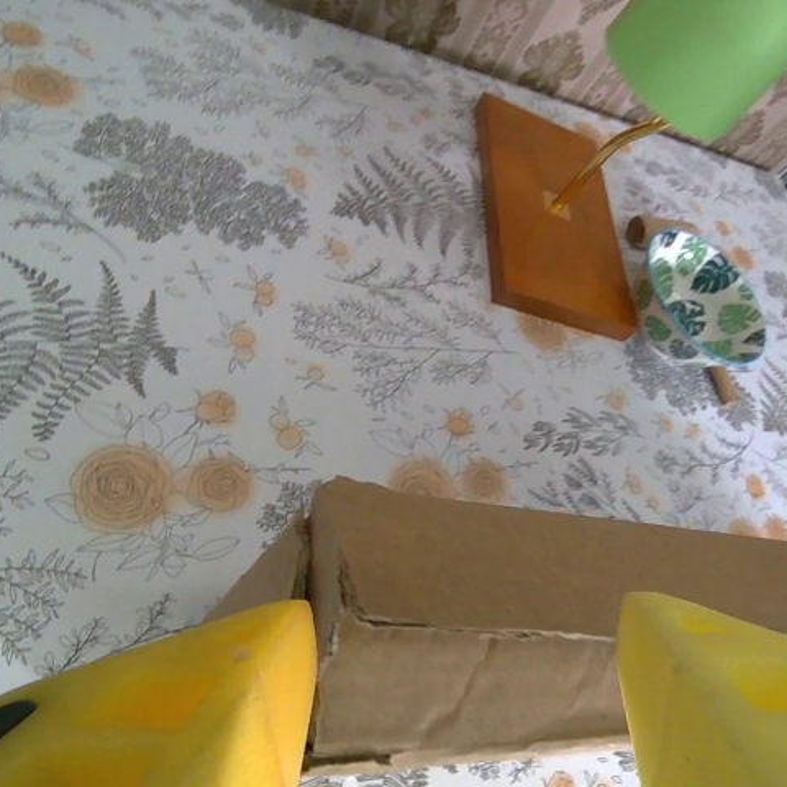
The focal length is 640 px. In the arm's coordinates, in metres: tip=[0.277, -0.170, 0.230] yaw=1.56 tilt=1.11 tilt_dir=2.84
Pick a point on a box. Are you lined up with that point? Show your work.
Box: pixel (468, 615)
Where the gripper would land if it went straight down: (205, 744)
Gap right in the picture ≈ 0.013 m
Gap up in the picture ≈ 0.008 m
Picture right, in the arm's axes = (cos(yaw), sin(yaw)) = (cos(1.56), sin(1.56)) = (0.011, 1.000)
Picture up, in the arm's axes = (-sin(yaw), cos(yaw)) = (-1.000, 0.011)
Move = gap right × picture right + gap up × picture up = 0.013 × (0.011, 1.000) + 0.008 × (-1.000, 0.011) = (-0.008, 0.013) m
Goal = tip + move = (0.277, -0.170) + (-0.008, 0.013) = (0.269, -0.157) m
Distance to move = √((-0.008)² + 0.013²) = 0.015 m
Lined up (within 0.02 m)? 0.015 < 0.02, so yes
